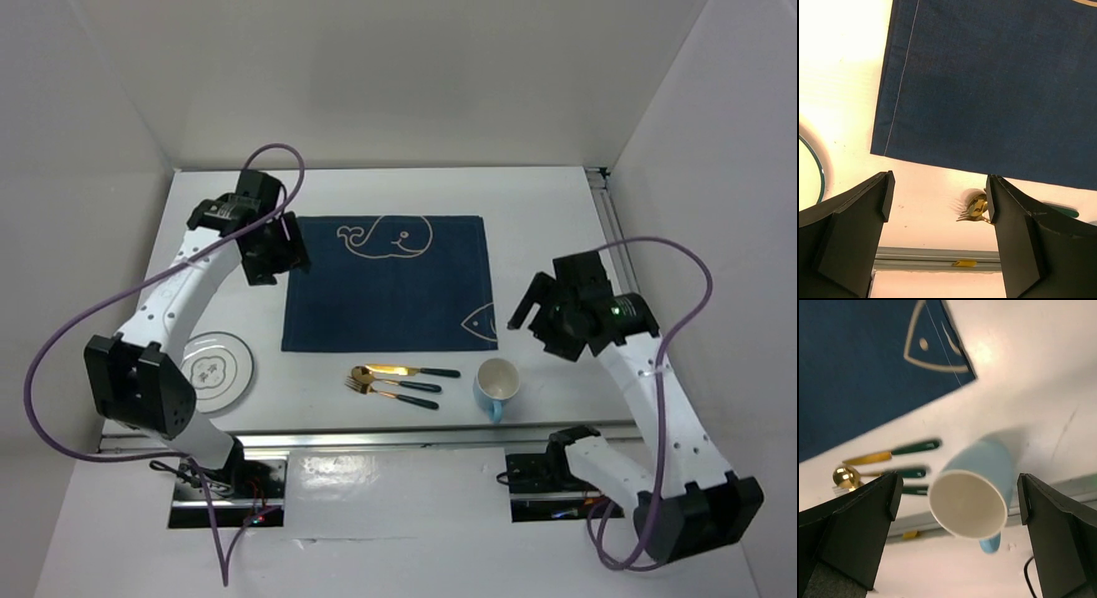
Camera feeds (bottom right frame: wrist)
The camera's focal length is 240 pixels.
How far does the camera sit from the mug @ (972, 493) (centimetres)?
Estimated at 27.8 cm.
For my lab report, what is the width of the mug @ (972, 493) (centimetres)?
Somewhere near 7.4 cm.
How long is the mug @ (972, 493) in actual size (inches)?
It's 4.8 in long.
